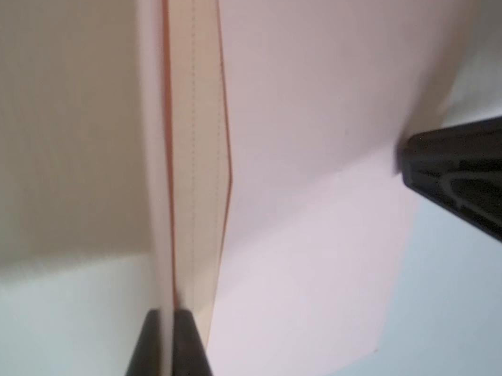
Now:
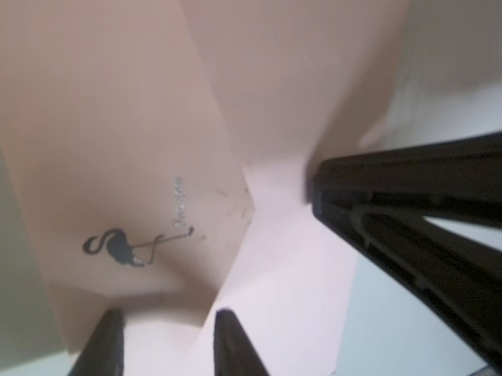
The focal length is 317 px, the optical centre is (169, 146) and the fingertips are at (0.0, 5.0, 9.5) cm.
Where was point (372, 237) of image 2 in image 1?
[463, 199]
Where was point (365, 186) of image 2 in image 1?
[452, 156]
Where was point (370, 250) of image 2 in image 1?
[462, 211]
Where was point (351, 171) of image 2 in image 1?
[437, 143]
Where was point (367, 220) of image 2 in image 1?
[457, 184]
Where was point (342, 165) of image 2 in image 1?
[427, 139]
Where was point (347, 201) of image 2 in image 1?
[436, 170]
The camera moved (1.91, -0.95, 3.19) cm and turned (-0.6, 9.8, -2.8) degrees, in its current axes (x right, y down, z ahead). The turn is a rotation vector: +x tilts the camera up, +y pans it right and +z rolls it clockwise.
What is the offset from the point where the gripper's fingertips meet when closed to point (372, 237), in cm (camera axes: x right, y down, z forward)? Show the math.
In image 1: (463, 199)
Lens distortion: small, but non-square pixels can throw off triangulation
Depth by eye ≈ 8.9 cm
Right of the camera ≈ 5.7 cm
Down from the camera ≈ 2.4 cm
From the fingertips = (right, down, depth) - fingertips = (5.7, 2.4, 8.9) - (0.0, 5.0, 9.5) = (5.7, -2.6, -0.6) cm
If I closed now, would that point be between the fingertips? no
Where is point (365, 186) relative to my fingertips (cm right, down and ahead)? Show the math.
In image 1: (452, 156)
Lens distortion: small, but non-square pixels can throw off triangulation
Depth by eye ≈ 8.6 cm
Right of the camera = (x - centre x) × depth / focal length = (365 - 169) × 8.6 / 317 = 5.3 cm
Down from the camera = (y - centre y) × depth / focal length = (186 - 146) × 8.6 / 317 = 1.1 cm
From the fingertips = (right, down, depth) - fingertips = (5.3, 1.1, 8.6) - (0.0, 5.0, 9.5) = (5.3, -3.9, -0.9) cm
If I closed now, would that point be between the fingertips? no
